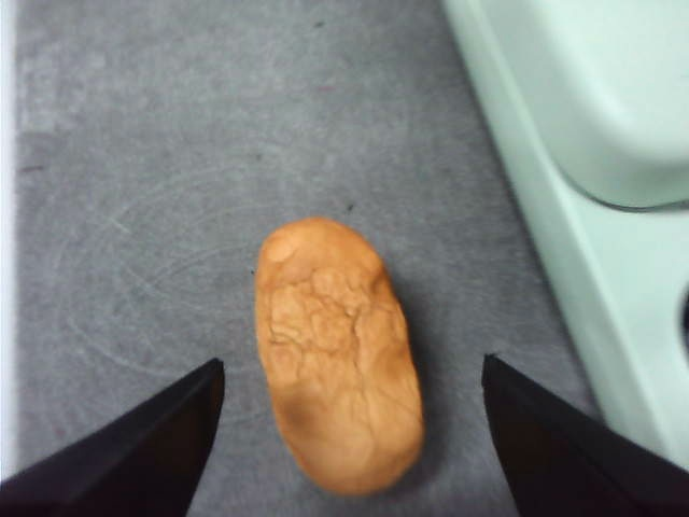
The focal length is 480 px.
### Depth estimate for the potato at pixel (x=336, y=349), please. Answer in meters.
0.151 meters

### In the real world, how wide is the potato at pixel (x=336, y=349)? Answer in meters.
0.047 meters

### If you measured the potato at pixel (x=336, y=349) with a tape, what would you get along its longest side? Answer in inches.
3.5 inches

